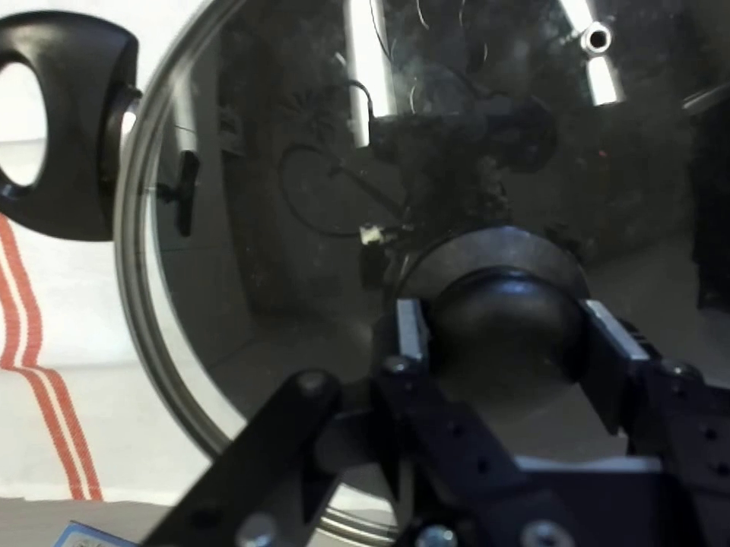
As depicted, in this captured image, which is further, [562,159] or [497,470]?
[562,159]

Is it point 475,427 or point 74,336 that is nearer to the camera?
point 475,427

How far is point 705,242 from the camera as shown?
0.181m

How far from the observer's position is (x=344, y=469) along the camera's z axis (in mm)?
118

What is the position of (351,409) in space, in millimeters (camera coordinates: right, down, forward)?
(-3, 29, 118)

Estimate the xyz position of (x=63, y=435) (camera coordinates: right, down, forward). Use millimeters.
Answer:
(-213, 115, 407)

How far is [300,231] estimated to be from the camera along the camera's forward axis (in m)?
0.191

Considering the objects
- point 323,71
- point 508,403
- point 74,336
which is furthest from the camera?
point 74,336

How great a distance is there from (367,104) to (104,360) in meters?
0.288

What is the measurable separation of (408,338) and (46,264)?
11.63 inches

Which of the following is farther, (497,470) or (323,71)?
(323,71)

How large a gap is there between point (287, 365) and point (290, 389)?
9.3 centimetres

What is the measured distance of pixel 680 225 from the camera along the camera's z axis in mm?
180

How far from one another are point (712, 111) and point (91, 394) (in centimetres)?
39.0

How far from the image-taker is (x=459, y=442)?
93 millimetres

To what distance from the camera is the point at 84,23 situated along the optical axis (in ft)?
0.657

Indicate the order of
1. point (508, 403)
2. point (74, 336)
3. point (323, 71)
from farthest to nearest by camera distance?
point (74, 336) > point (323, 71) > point (508, 403)

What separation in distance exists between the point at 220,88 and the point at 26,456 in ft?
1.201

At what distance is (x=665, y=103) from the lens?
16.8 cm

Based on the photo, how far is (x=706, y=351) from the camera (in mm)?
193

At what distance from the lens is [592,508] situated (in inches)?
3.38

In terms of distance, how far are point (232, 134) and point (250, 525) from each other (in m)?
0.132

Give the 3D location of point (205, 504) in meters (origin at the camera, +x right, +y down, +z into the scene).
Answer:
(-0.024, 0.036, 0.087)
